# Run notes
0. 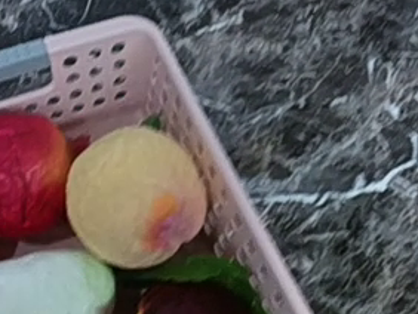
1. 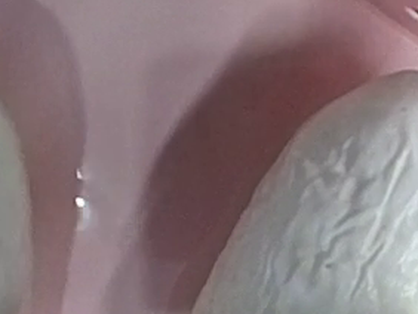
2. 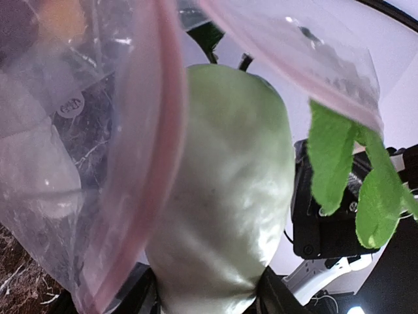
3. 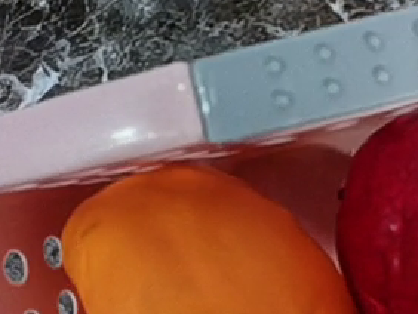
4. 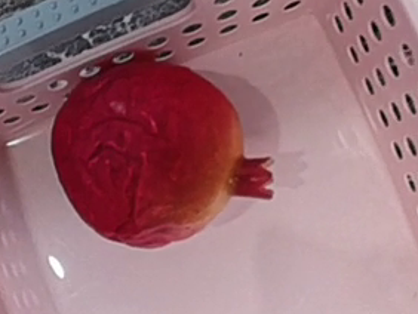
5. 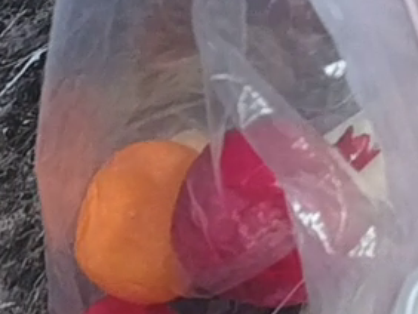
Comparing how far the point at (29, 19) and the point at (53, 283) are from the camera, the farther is the point at (29, 19).
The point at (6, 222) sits 37.5cm from the camera.
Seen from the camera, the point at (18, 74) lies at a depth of 46.9cm.
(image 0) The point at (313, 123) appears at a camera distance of 37.0cm.
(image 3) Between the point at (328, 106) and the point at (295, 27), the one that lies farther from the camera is the point at (295, 27).
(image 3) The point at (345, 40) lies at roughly 6.0cm from the camera.
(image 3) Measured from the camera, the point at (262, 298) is 8.2cm away.
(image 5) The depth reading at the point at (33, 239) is 36.4cm.
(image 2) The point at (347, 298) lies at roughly 70.7cm from the camera.
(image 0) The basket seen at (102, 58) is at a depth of 29.4cm.
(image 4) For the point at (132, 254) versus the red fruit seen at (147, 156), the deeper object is the point at (132, 254).
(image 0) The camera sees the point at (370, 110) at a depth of 38.2cm.
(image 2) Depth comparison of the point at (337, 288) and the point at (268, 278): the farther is the point at (337, 288).
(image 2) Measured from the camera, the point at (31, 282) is 22.4cm away.
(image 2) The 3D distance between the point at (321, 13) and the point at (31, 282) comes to 83.7cm.
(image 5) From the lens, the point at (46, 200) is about 37.9cm away.
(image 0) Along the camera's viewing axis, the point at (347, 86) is 38.9cm out.
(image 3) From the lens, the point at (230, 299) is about 8.1cm away.
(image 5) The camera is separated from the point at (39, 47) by 48.8cm.
